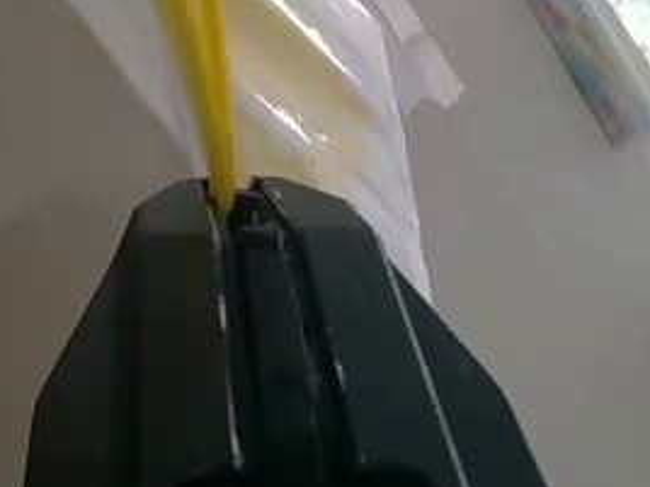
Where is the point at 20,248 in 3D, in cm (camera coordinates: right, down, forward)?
(-3.7, 0.1, 11.5)

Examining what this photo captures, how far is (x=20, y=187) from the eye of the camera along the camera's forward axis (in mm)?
119

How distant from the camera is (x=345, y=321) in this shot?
71 millimetres

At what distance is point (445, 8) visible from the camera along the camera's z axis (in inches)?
13.06

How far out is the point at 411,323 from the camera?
75 mm

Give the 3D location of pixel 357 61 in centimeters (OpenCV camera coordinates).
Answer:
(0.8, -4.3, 22.7)

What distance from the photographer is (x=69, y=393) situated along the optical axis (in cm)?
6.7

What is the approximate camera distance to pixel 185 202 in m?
0.086

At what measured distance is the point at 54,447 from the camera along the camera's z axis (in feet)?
0.210

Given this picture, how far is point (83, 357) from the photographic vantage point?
0.229ft

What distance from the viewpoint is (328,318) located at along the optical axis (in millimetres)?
71

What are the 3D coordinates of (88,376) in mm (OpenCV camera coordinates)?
(-17, 10, 68)
